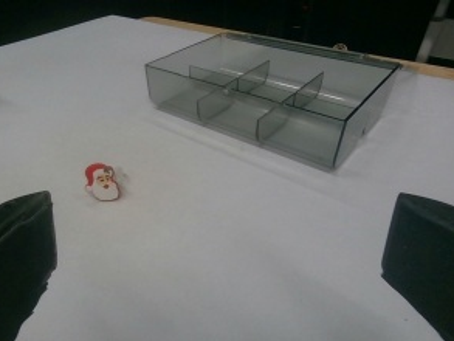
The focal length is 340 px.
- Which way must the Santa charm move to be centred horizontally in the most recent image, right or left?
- Right.
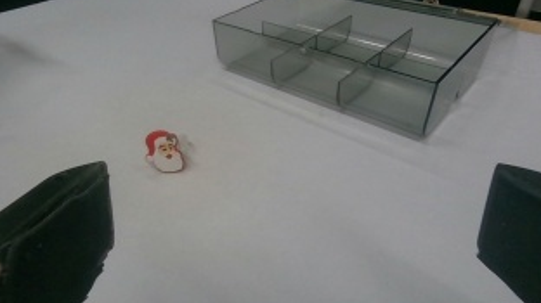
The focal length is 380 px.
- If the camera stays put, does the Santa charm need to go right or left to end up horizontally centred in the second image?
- Right.
